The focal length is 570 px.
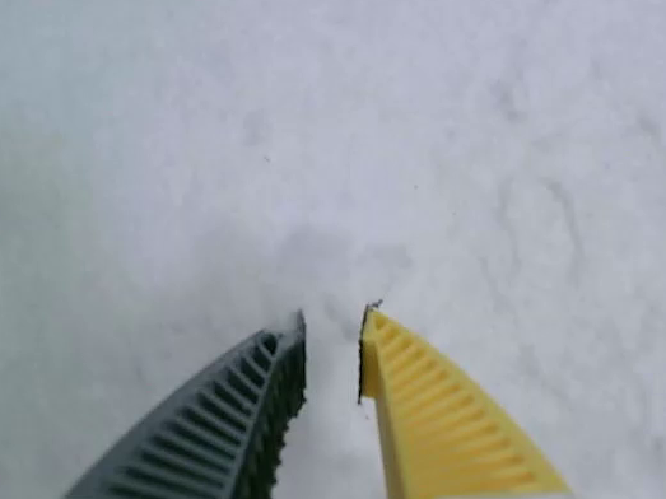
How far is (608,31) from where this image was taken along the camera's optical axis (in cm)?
15.4

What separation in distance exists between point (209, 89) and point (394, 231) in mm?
68

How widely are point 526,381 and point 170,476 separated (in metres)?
0.093

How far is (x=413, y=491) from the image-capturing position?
0.286ft

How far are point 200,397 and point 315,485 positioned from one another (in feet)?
0.196

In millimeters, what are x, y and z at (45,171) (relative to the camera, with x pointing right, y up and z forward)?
(-84, 23, 168)

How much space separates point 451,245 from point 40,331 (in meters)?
0.115

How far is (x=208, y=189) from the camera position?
16.1 cm

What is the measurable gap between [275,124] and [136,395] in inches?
3.25

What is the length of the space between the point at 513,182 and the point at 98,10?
133 millimetres

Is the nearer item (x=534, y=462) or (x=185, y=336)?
(x=534, y=462)

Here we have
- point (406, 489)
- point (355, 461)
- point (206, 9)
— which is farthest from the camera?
point (206, 9)

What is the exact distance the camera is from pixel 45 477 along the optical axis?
154 mm

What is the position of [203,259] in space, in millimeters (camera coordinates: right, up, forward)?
(-36, -3, 158)

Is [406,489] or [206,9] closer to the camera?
[406,489]

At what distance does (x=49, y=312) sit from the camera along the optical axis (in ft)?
0.530

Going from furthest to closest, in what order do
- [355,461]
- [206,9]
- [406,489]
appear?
[206,9] → [355,461] → [406,489]

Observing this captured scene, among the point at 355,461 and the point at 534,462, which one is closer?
the point at 534,462

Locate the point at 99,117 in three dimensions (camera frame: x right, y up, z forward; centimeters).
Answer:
(-6.8, 3.9, 16.9)

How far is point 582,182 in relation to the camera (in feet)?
0.489

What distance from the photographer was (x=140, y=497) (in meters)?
0.080

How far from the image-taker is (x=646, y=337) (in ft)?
0.464

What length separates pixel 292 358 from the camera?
11.8 centimetres
